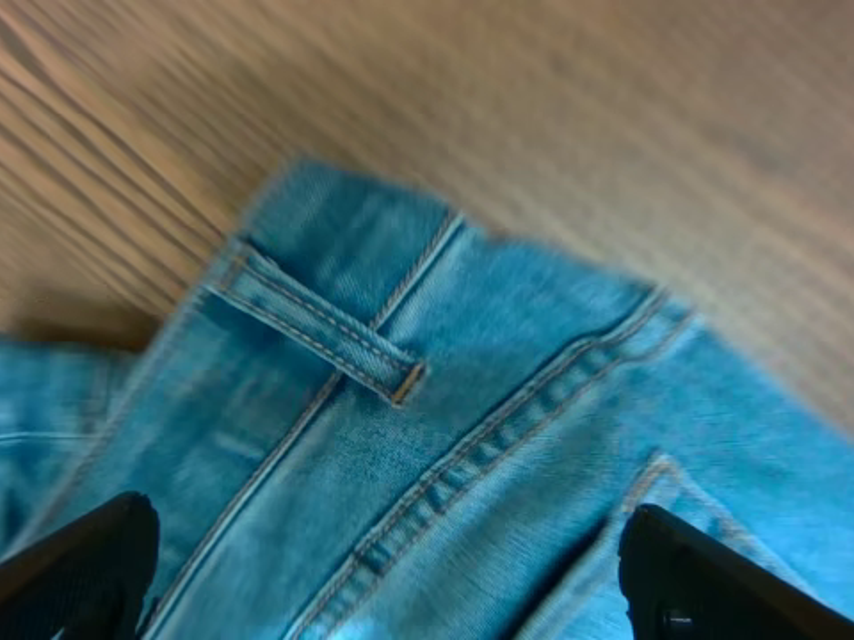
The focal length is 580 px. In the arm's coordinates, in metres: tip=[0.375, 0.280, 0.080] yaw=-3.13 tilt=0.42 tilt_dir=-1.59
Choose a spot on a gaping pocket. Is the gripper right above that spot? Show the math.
Gaping pocket: pixel (582, 607)
Spot straight below the gripper: (385, 421)
Error right in the picture ~ 0.062 m
Error up in the picture ~ -0.058 m
Picture right, in the arm's axes = (cos(yaw), sin(yaw)) = (cos(-3.13), sin(-3.13)) = (-1.000, -0.012)
Picture up, in the arm's axes = (-sin(yaw), cos(yaw)) = (0.012, -1.000)
Move = error right * picture right + error up * picture up = 0.062 * (-1.000, -0.012) + (-0.058) * (0.012, -1.000) = (-0.063, 0.057) m
New position = tip + move = (0.375, 0.280) + (-0.063, 0.057) = (0.312, 0.337) m
Length of the move = sqrt((-0.063)**2 + 0.057**2) = 0.085 m
Lined up (within 0.02 m)? 0.085 >= 0.02, so no
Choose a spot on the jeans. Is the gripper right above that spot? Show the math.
Jeans: pixel (410, 406)
Spot straight below the gripper: (385, 421)
Error right in the picture ~ 0.007 m
Error up in the picture ~ 0.005 m
Picture right, in the arm's axes = (cos(yaw), sin(yaw)) = (cos(-3.13), sin(-3.13)) = (-1.000, -0.012)
Picture up, in the arm's axes = (-sin(yaw), cos(yaw)) = (0.012, -1.000)
Move = error right * picture right + error up * picture up = 0.007 * (-1.000, -0.012) + 0.005 * (0.012, -1.000) = (-0.007, -0.005) m
New position = tip + move = (0.375, 0.280) + (-0.007, -0.005) = (0.368, 0.275) m
Length of the move = sqrt((-0.007)**2 + (-0.005)**2) = 0.009 m
Lined up (within 0.02 m)? 0.009 < 0.02, so yes
